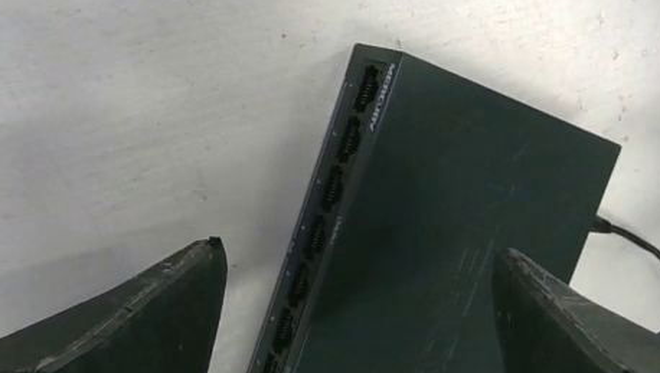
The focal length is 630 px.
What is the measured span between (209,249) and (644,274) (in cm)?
22.2

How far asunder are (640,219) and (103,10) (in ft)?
0.756

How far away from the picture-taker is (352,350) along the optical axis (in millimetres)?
179

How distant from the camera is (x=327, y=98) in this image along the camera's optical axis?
18.1 cm

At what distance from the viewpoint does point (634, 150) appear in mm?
251

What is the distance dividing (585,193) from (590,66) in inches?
2.03

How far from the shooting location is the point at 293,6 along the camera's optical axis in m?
0.169

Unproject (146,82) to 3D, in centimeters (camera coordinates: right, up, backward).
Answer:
(-4.5, 2.6, -15.8)

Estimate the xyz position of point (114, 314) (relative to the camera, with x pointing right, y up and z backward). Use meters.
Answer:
(-0.034, -0.020, -0.101)

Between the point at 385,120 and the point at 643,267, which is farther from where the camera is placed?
the point at 643,267

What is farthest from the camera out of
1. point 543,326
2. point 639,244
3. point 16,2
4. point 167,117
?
point 639,244

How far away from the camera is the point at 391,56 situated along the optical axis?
16.3 cm

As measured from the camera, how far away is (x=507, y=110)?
18.1 centimetres

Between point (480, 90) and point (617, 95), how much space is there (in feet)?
0.310

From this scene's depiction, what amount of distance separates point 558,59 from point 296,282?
123 millimetres

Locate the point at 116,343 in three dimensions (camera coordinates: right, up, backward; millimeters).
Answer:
(-31, -23, -94)

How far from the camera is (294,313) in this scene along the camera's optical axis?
175 millimetres

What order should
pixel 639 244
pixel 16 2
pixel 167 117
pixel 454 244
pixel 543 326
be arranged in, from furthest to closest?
pixel 639 244 > pixel 454 244 > pixel 167 117 > pixel 16 2 > pixel 543 326

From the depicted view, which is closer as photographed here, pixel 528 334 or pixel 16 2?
pixel 528 334

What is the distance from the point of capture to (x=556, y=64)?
21.8 centimetres

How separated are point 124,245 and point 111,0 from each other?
0.061 m

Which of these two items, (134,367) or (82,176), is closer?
(134,367)

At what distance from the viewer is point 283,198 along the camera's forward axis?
0.183 meters
